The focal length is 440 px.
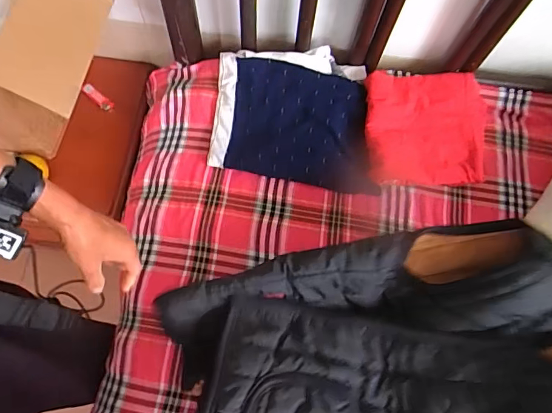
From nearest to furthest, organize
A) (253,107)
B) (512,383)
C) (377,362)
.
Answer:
(512,383) → (377,362) → (253,107)

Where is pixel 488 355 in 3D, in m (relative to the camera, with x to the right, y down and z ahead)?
(0.262, 0.184, 0.537)

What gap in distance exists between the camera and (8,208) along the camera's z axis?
15.62 inches

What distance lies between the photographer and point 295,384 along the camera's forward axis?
554 mm

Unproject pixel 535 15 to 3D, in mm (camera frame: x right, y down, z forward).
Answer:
(405, -299, 680)

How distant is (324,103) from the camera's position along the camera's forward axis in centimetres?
77.7

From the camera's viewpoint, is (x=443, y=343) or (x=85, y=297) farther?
(x=85, y=297)

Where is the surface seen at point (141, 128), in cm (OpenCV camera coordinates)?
(-27.0, -15.7, 87.2)

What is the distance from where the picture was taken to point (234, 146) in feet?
2.464

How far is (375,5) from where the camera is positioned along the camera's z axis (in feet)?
2.202

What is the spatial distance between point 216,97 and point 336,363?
0.491 metres

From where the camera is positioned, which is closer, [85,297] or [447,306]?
[447,306]

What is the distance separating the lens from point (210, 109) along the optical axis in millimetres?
785

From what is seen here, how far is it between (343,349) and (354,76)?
0.479m

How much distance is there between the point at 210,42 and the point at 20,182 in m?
0.557

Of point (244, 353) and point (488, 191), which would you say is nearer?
point (244, 353)

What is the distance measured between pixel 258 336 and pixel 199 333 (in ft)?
0.311

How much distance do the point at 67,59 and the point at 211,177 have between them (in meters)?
0.288

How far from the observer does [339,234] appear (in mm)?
734

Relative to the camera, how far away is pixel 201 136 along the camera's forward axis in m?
0.784

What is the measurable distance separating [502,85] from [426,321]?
1.572 ft

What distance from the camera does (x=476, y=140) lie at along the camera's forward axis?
777 millimetres

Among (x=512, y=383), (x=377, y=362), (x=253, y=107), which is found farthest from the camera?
(x=253, y=107)
